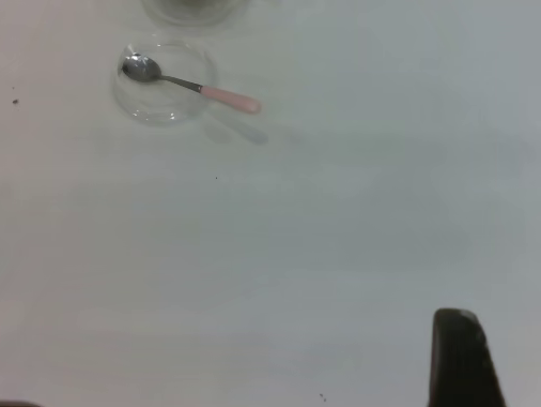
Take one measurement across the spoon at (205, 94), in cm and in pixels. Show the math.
Physical size ≈ 12.1 cm
Edges: (124, 62), (254, 113)
Size in pixels = sqrt((254 - 124)^2 + (113 - 62)^2) = 140 px
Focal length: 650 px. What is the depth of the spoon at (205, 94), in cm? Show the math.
Depth = focal length * physical size / size in pixels = 650 * 12.1 / 140 = 56.2 cm
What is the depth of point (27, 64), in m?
0.561
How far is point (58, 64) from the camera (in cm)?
56.2
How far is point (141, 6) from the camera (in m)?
0.596
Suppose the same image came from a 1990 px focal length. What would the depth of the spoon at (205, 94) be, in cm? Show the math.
Depth = focal length * physical size / size in pixels = 1990 * 12.1 / 140 = 172.0 cm
